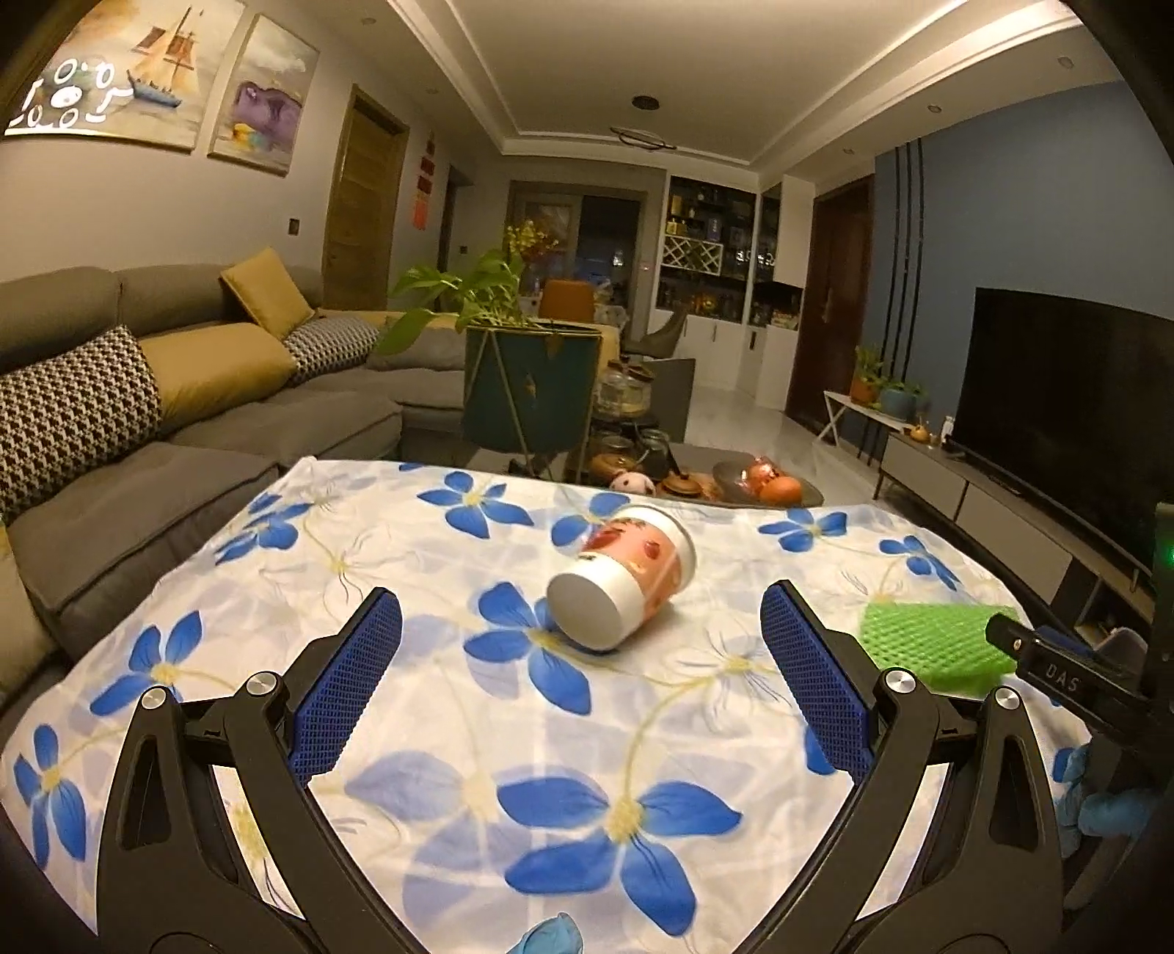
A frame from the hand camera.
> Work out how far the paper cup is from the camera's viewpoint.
It's about 26 centimeters away.
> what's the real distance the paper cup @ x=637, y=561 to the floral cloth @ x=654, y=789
Roughly 13 centimeters.
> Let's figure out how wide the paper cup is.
Probably around 6 centimeters.
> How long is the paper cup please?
Maybe 10 centimeters.
